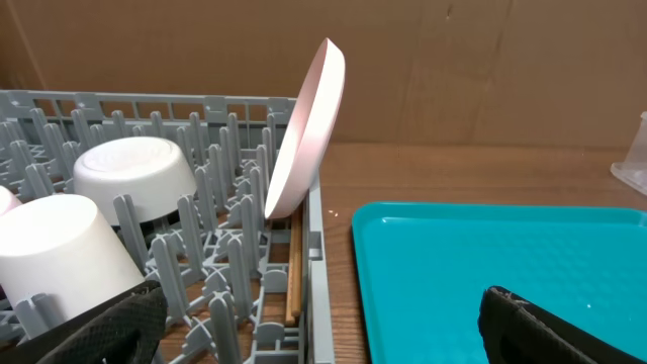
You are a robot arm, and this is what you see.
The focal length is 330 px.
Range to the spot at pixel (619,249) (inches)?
The spot at pixel (619,249) sits about 15.0 inches away.
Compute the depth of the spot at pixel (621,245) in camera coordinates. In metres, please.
That's 0.386 metres.
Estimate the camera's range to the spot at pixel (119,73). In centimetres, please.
Approximately 53.9 centimetres.
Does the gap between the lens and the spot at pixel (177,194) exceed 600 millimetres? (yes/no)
No.
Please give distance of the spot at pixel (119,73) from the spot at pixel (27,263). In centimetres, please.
My estimate is 45.5 centimetres.
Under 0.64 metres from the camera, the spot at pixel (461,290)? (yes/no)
Yes.
